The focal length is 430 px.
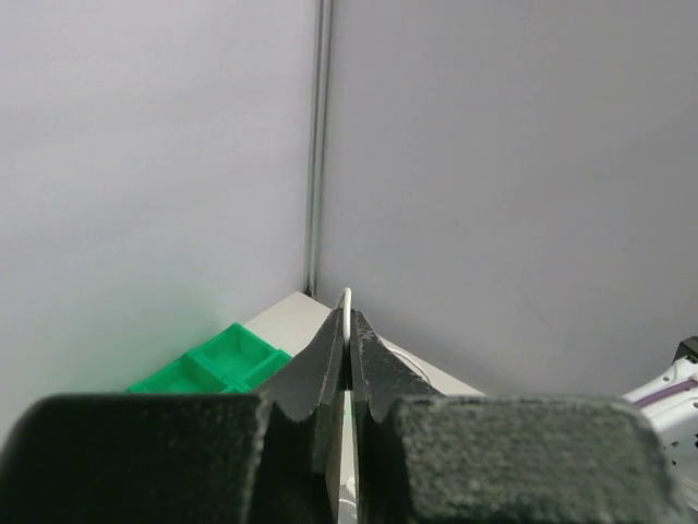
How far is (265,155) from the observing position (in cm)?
89.1

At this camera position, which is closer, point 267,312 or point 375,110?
point 375,110

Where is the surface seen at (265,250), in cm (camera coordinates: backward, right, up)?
(-101.1, -20.3, 4.3)

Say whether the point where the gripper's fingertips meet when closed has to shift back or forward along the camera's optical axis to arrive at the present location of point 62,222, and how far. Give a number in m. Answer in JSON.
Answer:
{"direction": "forward", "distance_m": 0.466}

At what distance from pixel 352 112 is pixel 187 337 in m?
0.600

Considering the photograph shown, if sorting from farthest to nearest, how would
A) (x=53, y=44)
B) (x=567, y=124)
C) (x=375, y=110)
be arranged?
(x=375, y=110) > (x=567, y=124) > (x=53, y=44)

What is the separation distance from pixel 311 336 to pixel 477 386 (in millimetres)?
411

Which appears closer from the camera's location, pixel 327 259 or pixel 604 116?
pixel 604 116

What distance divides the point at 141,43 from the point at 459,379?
91.2cm

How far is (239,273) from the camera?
967 mm

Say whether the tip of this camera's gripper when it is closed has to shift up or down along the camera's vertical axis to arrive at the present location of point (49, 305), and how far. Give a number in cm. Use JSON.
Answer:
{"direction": "down", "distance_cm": 3.8}

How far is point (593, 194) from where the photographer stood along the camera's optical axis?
70.8 centimetres

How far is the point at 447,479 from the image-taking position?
3.0 centimetres

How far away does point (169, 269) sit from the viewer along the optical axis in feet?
2.642

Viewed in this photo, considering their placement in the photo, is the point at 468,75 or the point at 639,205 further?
the point at 468,75

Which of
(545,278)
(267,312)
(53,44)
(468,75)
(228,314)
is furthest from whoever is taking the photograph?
(267,312)

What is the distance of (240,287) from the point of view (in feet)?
3.244

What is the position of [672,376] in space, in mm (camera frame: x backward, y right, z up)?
(-443, 336, -112)

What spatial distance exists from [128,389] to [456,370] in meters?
0.710

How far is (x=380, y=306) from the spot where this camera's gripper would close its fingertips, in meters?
0.954

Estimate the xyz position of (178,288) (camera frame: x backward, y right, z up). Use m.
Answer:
(-0.841, -0.341, -0.039)

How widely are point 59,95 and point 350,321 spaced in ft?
2.025

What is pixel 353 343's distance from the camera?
0.360ft

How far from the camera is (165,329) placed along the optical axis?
0.852 m

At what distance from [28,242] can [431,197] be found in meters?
0.695

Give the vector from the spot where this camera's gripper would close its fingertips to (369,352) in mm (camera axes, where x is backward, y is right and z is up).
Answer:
(47, 6, -3)

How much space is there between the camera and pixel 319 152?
39.57 inches
